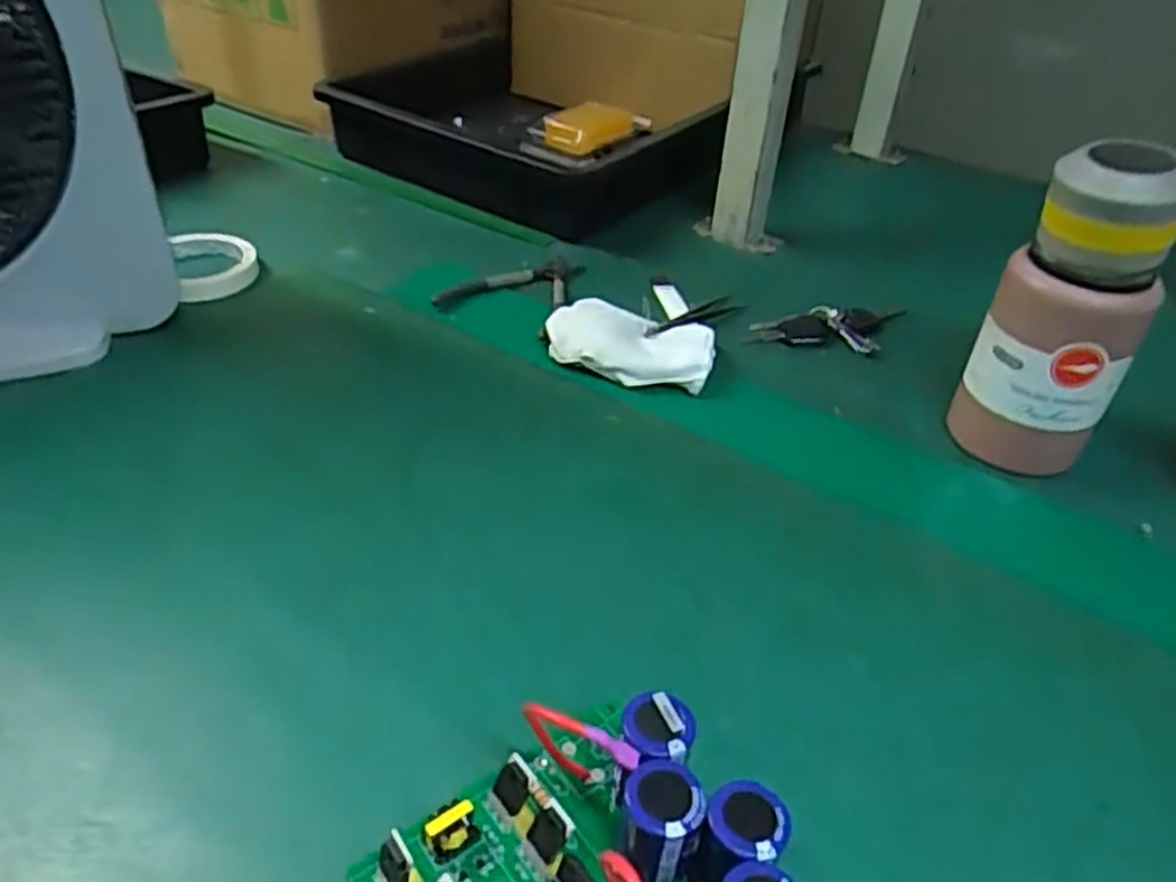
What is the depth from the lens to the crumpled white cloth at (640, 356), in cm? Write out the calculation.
Edge pixels: (544, 326), (712, 368)
Actual size across the view ≈ 13.5 cm
Size in the image = sqrt((712 - 544)^2 + (368 - 326)^2) = 173 px
Focal length ≈ 830 px
Depth = focal length * actual size / size in the image = 830 * 13.5 / 173 = 64.8 cm
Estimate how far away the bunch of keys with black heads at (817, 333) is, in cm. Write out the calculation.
Edge pixels: (747, 340), (905, 312)
Actual size across the view ≈ 13.6 cm
Size in the image = sqrt((905 - 747)^2 + (340 - 312)^2) = 160 px
Depth = focal length * actual size / size in the image = 830 * 13.6 / 160 = 70.5 cm
